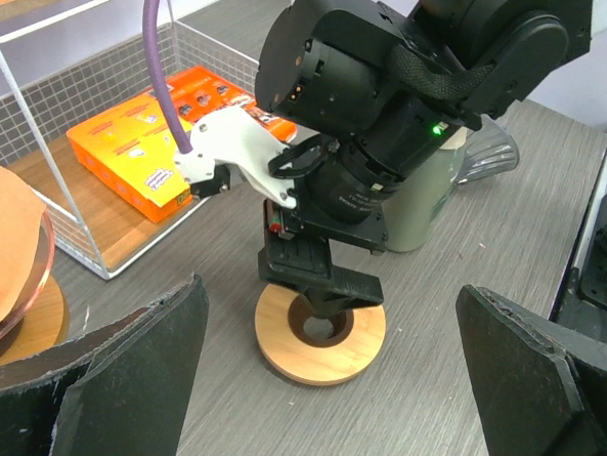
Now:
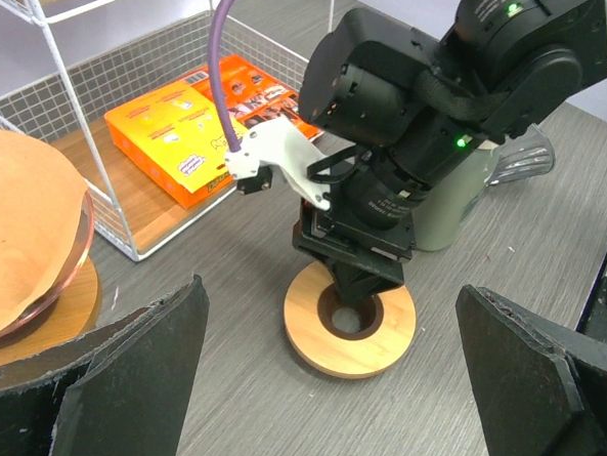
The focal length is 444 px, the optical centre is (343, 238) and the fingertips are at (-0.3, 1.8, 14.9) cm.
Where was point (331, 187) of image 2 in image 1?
[295, 181]
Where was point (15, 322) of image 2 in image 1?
out of view
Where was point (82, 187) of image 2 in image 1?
[40, 207]
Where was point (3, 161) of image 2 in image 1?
out of view
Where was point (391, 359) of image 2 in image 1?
[366, 361]
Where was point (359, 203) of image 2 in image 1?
[328, 198]
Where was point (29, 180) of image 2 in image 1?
out of view
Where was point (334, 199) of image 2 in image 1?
[300, 195]
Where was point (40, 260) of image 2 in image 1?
[1, 285]
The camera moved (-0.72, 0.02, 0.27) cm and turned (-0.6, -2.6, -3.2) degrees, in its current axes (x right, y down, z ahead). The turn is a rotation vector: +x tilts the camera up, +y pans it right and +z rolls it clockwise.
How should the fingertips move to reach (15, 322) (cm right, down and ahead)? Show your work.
Same point in image 1: out of view, so can't triangulate
Depth by eye ≈ 17.8 cm
Right of the camera ≈ -13.3 cm
Down from the camera ≈ 3.4 cm
Offset = (right, down, depth) - fingertips = (-13.3, 3.4, 17.8) - (-0.3, 1.8, 14.9) = (-13.0, 1.6, 2.9) cm
Would closing now pinch that exact spot? no
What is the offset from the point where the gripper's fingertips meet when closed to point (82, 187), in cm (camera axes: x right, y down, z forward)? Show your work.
Same point in image 1: (40, 207)
Lens distortion: small, but the shift is too small to rely on once the turn is undone
Depth by eye ≈ 20.6 cm
Right of the camera ≈ -12.3 cm
Down from the camera ≈ -2.4 cm
Offset = (right, down, depth) - fingertips = (-12.3, -2.4, 20.6) - (-0.3, 1.8, 14.9) = (-12.0, -4.2, 5.7) cm
Would closing now pinch that exact spot? no
